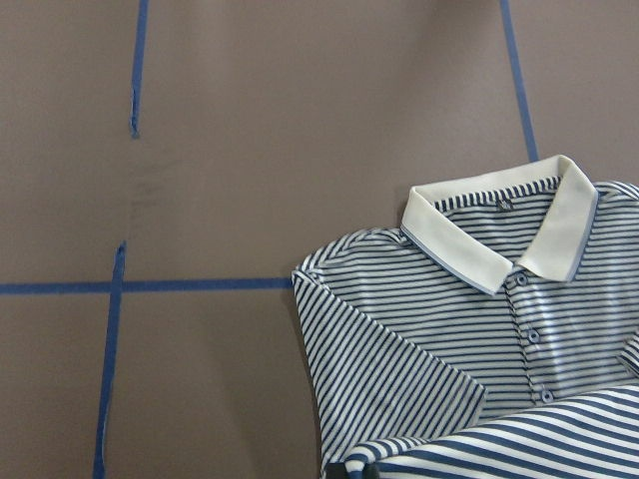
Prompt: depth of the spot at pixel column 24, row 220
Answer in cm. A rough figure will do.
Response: Somewhere near 43 centimetres.

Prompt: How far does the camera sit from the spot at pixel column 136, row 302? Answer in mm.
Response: Estimated at 412 millimetres.

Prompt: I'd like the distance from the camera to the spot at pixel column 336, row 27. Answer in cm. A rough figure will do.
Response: Maybe 50 centimetres.

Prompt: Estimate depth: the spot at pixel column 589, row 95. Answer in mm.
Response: Roughly 489 millimetres.

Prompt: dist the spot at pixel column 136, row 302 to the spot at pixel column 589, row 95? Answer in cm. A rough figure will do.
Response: That's roughly 50 centimetres.

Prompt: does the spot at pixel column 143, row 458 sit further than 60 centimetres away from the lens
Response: No

